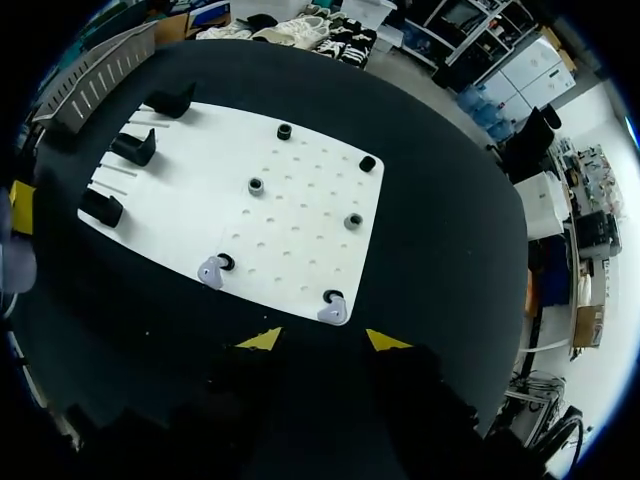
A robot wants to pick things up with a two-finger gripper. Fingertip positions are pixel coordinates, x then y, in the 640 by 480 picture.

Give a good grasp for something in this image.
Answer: [[196, 263], [246, 277]]

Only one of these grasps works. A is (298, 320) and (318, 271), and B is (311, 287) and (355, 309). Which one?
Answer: B

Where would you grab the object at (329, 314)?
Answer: [[307, 294], [351, 316]]

